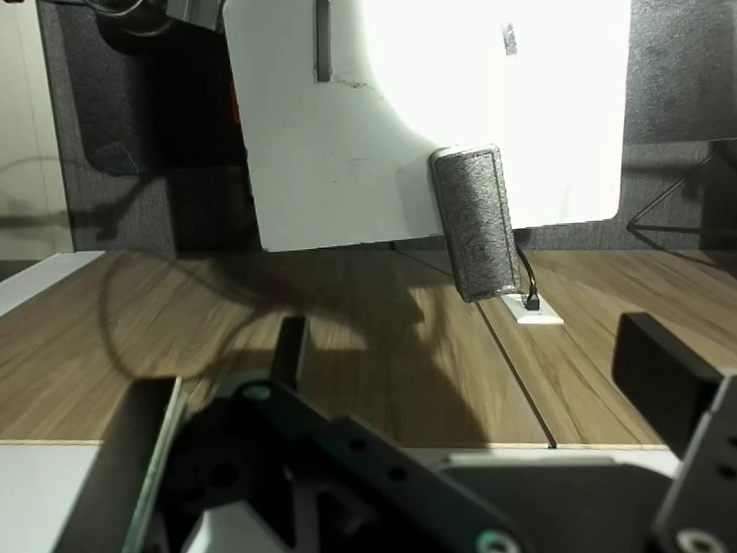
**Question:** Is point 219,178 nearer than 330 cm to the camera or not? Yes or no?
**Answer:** Yes.

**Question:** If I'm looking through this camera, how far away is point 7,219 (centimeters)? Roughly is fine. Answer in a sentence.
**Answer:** The distance from the camera to point 7,219 is 149 cm.

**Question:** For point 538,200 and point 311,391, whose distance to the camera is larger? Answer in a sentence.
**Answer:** For point 538,200 versus point 311,391, the deeper object is point 311,391.

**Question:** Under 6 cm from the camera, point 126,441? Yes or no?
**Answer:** No.

